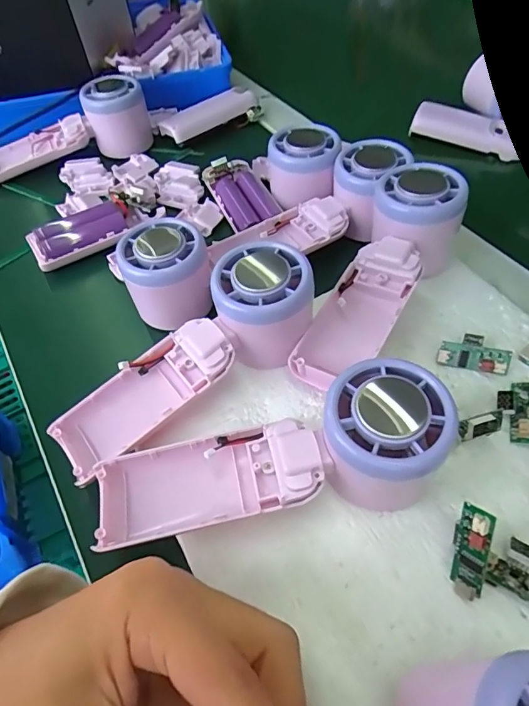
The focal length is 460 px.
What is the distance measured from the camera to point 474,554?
19.5cm

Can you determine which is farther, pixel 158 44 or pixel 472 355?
pixel 158 44

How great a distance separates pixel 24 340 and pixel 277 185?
0.800 feet

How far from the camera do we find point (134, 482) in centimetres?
22.5

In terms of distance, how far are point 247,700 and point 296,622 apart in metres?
0.074

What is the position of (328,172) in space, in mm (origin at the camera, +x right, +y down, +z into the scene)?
(48, -135, 343)

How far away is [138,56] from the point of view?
468 mm

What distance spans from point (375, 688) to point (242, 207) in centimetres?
34.1

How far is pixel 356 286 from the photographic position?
0.936 ft

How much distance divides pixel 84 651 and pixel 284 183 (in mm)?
320

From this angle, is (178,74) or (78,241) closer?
(78,241)

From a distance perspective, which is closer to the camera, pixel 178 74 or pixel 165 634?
pixel 165 634

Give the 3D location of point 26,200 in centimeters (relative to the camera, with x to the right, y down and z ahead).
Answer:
(-21.8, -14.0, 41.9)

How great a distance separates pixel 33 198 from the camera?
1.374 feet

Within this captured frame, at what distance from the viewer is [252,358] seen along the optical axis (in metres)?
0.269

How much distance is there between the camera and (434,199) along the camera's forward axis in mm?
275

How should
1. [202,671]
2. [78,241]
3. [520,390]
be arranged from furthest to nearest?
[78,241] → [520,390] → [202,671]

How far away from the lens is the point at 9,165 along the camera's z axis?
41.4 centimetres

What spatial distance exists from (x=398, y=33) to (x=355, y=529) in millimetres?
948

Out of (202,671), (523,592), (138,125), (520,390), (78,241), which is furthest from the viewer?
(138,125)

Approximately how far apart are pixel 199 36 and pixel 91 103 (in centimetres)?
16.5

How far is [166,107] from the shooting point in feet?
1.541

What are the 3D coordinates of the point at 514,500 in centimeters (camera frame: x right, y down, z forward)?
(12.2, 7.2, 22.3)
